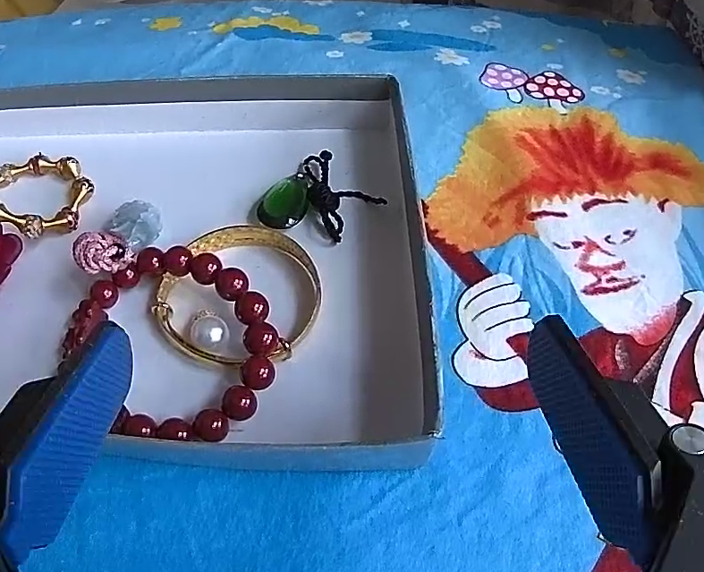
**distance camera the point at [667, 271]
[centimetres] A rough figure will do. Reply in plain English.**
The range from the camera to the point at [667, 271] is 22 cm.

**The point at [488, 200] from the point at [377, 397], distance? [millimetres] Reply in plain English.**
Between the point at [488, 200] and the point at [377, 397], the distance is 110 mm.

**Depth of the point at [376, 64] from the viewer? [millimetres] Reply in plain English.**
The point at [376, 64] has a depth from the camera of 307 mm.

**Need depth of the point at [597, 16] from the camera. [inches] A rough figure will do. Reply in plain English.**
The point at [597, 16] is at a depth of 19 in.

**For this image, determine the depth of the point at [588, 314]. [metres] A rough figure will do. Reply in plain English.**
Looking through the camera, the point at [588, 314] is about 0.21 m away.

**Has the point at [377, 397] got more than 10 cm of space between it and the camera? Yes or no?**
yes

